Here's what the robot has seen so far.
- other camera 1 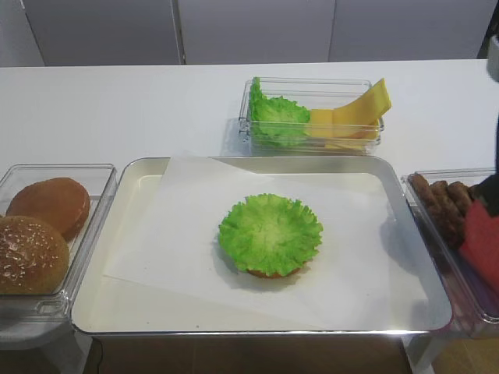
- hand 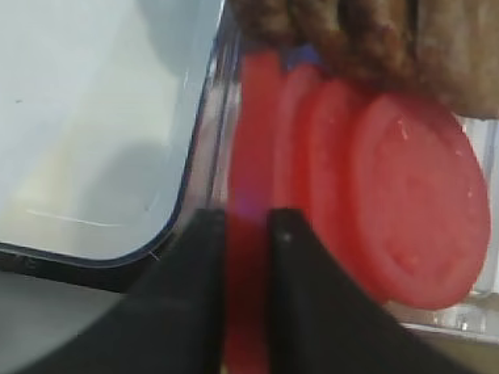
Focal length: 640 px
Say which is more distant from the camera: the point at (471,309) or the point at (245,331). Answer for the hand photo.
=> the point at (471,309)
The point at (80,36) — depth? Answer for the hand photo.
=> around 0.243 m
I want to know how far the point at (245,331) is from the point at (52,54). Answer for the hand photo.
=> around 0.167 m
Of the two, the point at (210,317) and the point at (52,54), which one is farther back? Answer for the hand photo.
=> the point at (52,54)
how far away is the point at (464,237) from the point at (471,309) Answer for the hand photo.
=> around 0.039 m
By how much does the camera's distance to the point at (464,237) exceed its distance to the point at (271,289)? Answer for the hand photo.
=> around 0.141 m
